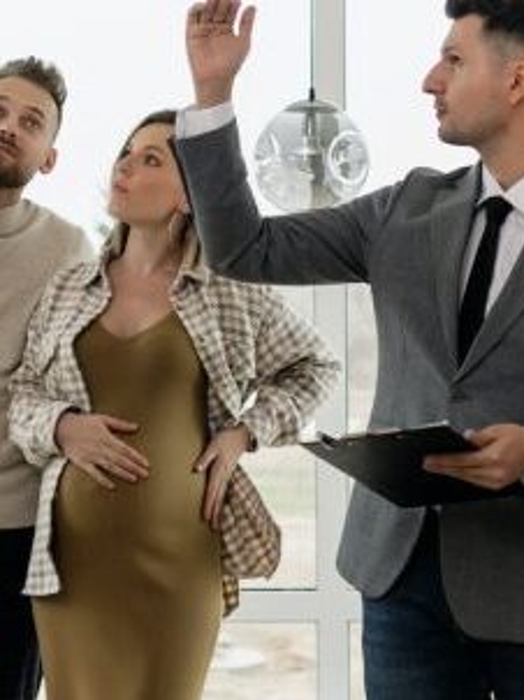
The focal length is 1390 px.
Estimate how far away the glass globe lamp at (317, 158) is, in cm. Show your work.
Edges: (311, 88), (311, 209)
Actual size: about 19.3 cm
Size in the image = 209 - 88 = 121 px
Depth = focal length * actual size / size in the image = 1390 * 19.3 / 121 = 221.7 cm
